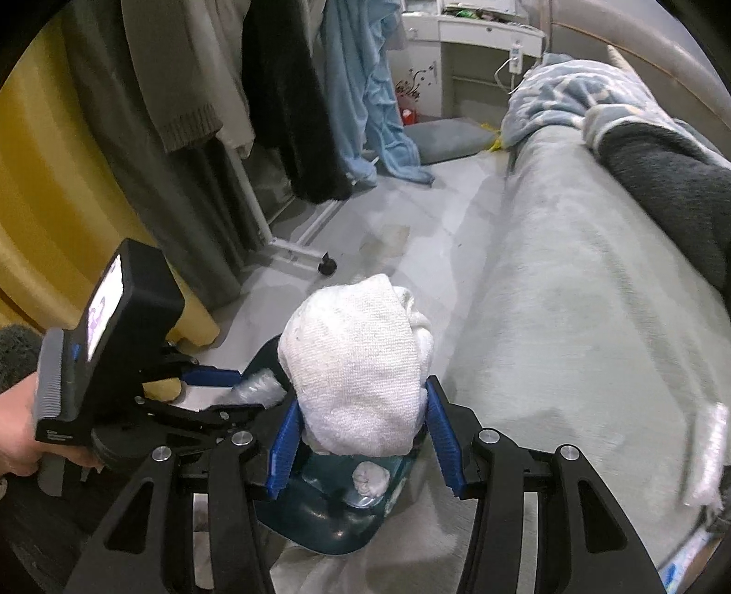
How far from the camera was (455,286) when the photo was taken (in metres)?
0.699

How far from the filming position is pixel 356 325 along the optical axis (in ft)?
0.326

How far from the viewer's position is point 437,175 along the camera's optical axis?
3.354 ft

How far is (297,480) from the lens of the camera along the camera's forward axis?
0.449 metres

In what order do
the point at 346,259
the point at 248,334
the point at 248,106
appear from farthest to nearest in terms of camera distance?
the point at 346,259
the point at 248,334
the point at 248,106

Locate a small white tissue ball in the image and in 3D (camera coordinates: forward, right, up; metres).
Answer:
(371, 478), at (0.423, 0.010, -0.314)

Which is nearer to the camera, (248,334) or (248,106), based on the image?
(248,106)

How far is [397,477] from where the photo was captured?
0.439 metres

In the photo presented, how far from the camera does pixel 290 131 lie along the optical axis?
1.268 feet

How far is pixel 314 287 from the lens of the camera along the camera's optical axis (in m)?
0.747

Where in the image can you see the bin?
(320, 520)

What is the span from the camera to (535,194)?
0.273 meters

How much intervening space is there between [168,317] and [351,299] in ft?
0.258

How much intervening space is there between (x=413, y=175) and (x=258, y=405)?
1003mm

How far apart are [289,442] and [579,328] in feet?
0.569

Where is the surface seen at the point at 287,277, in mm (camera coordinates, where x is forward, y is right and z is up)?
(781, -220, 56)

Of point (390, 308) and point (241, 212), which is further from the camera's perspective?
point (241, 212)

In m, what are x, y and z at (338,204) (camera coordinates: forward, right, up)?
(0.953, -0.095, 0.321)

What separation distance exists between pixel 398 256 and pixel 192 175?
22.91 inches
